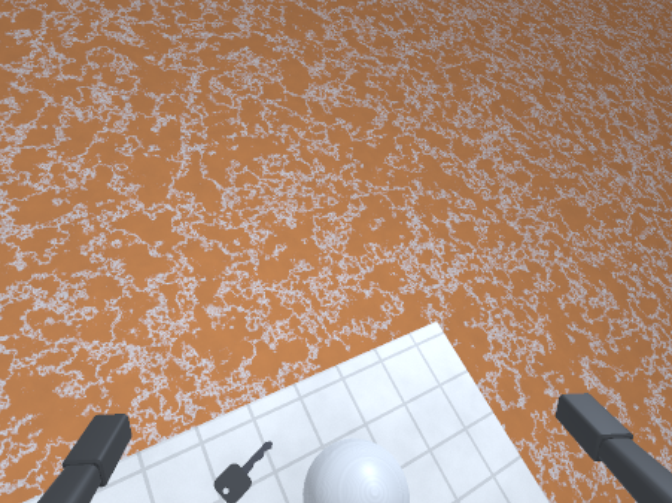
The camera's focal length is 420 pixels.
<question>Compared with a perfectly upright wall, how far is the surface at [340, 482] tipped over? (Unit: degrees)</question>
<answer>55</answer>
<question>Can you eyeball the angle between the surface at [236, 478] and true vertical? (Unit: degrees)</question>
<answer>90</answer>
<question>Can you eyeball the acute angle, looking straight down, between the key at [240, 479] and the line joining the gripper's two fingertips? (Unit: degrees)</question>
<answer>45</answer>
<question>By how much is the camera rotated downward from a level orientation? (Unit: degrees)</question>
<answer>53</answer>
